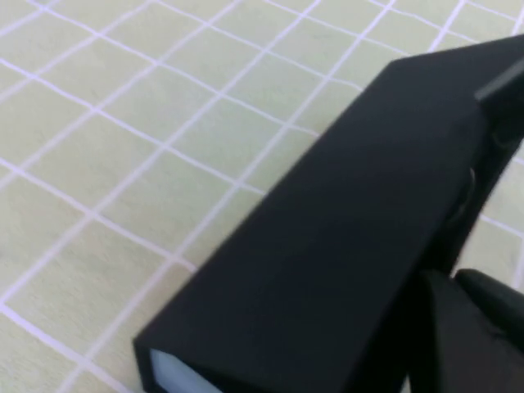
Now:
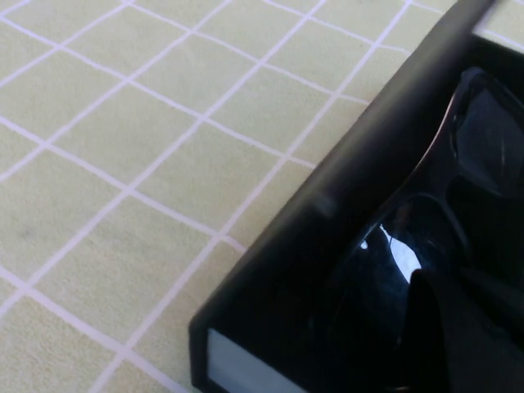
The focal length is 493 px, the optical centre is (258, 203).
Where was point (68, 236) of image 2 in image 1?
[36, 257]
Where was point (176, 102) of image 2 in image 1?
[140, 131]
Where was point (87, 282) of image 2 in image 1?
[52, 299]
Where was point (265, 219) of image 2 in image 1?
[216, 241]
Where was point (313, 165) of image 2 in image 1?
[262, 192]
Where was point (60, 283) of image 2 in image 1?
[28, 301]
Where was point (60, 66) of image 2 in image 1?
[33, 96]
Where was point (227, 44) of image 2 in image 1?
[190, 76]
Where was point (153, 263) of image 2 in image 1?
[113, 282]
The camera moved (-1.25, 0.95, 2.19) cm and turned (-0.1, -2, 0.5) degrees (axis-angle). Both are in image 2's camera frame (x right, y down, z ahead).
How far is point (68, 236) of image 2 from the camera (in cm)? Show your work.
In image 1: (36, 257)
Lens distortion: small
Corrected for the turn = (36, 257) rotated by (0.1, 2, -0.5) degrees = (57, 257)
Shift in y = 257 - 236 = 21 px
Pixels from centre = 257 - 203 = 54 px
Depth = (focal length * move down - pixels from centre * move ahead) / shift = (493 * 0.95 - 54 * 2.19) / 21 = (468.35 - 118.26) / 21 = 350.09 / 21 = 16.7 cm
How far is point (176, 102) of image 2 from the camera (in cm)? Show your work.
In image 1: (140, 131)
Lens distortion: small
Corrected for the turn = (140, 131) rotated by (0.1, 2, -0.5) degrees = (157, 132)
Shift in y = 132 - 102 = 30 px
Pixels from centre = 132 - 203 = -71 px
Depth = (focal length * move down - pixels from centre * move ahead) / shift = (493 * 0.95 - (-71) * 2.19) / 30 = (468.35 - (-155.49)) / 30 = 623.84 / 30 = 20.8 cm
